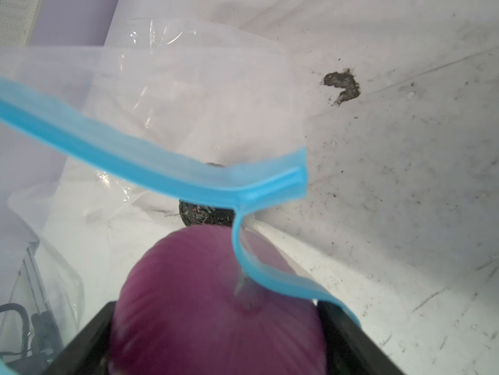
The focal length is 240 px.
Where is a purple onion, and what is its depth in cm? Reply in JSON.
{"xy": [208, 336], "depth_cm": 6.6}
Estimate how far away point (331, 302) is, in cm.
8.8
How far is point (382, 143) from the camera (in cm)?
16.4
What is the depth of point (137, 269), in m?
0.079
